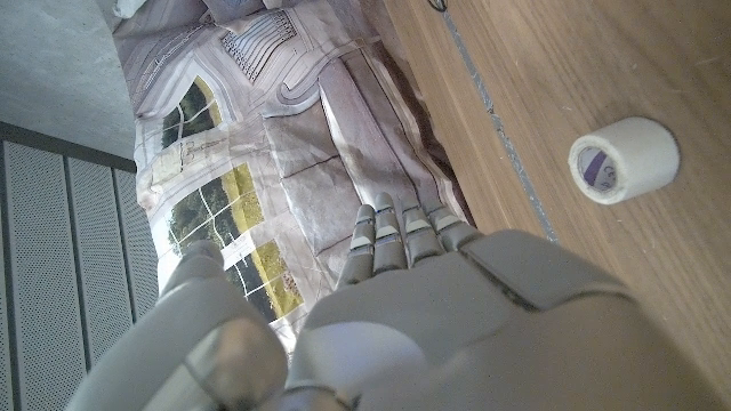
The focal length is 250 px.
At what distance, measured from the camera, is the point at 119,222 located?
127.5cm

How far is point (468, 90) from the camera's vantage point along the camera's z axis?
34.9cm

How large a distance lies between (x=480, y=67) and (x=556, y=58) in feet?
0.401

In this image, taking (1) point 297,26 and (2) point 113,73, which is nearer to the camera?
(1) point 297,26

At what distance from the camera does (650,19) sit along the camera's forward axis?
0.405 ft

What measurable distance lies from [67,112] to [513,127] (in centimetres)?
165.6

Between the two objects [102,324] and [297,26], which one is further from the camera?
[102,324]

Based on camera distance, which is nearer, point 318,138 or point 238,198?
point 238,198

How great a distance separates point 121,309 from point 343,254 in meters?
1.244

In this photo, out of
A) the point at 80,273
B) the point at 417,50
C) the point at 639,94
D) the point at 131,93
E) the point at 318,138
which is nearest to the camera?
the point at 639,94

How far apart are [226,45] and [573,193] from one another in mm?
839

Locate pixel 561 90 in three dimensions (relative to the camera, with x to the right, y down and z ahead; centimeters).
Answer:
(15.1, -8.4, 19.1)

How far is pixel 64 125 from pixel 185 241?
43.40 inches

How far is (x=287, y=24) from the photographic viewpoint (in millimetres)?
645

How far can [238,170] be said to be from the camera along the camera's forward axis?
1.992 ft

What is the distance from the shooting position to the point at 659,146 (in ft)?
0.434

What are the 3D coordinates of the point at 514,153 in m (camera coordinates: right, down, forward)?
(0.176, -0.062, 0.290)

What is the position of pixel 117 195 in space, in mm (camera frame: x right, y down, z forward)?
(-1252, -78, 1310)

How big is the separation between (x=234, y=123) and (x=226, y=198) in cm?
22.2

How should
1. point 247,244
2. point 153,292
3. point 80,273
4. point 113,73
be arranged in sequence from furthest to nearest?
point 153,292 > point 80,273 > point 113,73 > point 247,244

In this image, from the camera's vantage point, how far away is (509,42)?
230mm

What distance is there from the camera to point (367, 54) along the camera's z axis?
2.006 feet

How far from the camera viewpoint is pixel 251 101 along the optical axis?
0.705m
